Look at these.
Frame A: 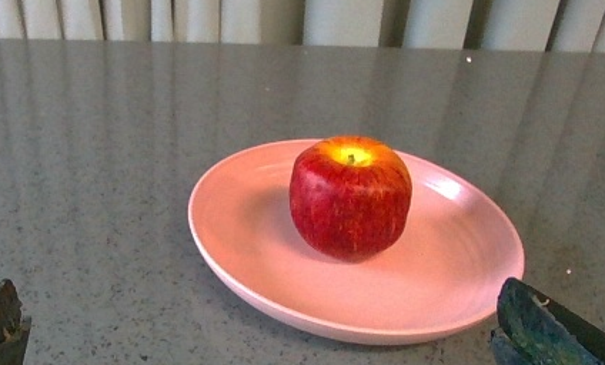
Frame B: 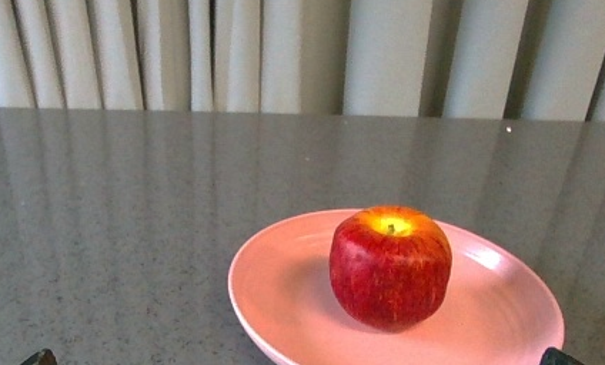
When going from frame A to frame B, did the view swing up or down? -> up
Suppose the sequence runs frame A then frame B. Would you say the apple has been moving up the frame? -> no
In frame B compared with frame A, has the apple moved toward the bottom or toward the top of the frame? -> toward the bottom
